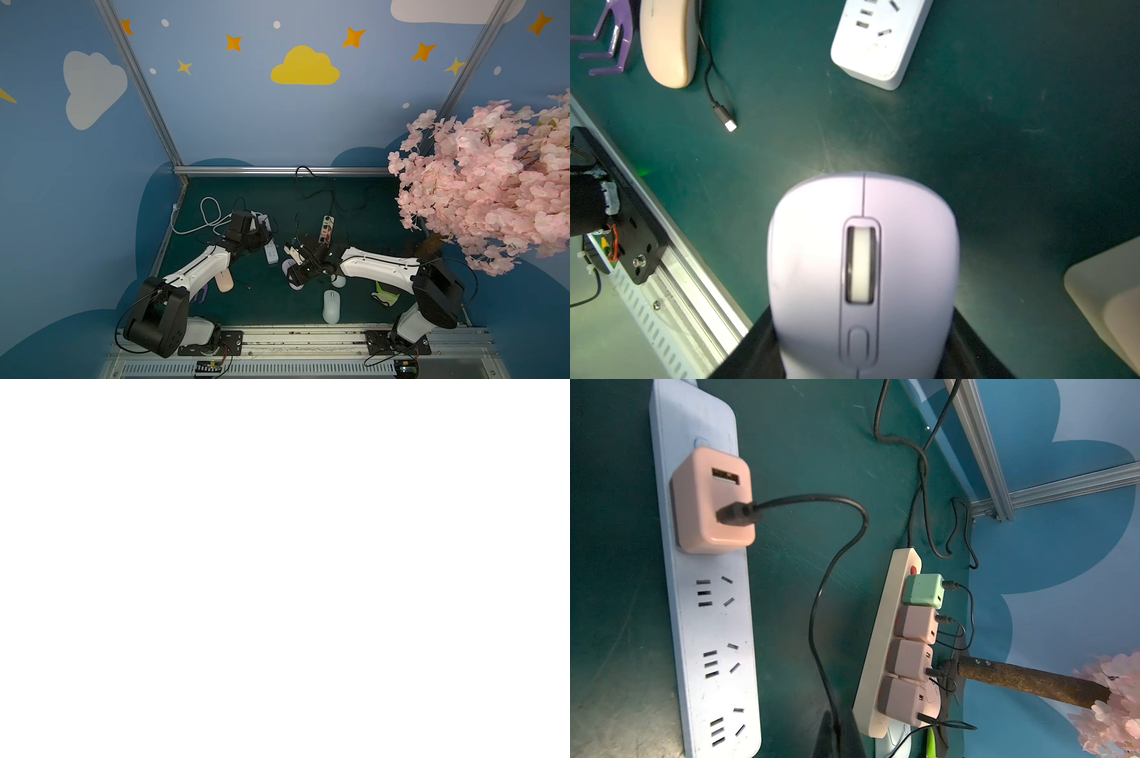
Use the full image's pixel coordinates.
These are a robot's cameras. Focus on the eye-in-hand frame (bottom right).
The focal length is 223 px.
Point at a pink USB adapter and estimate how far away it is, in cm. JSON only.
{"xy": [711, 500], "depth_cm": 9.8}
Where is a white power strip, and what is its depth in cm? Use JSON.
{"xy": [714, 646], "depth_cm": 13.8}
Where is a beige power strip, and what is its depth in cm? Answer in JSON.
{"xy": [881, 646], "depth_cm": 28.7}
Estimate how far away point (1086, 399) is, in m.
0.371
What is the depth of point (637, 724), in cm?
13.4
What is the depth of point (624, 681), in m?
0.130
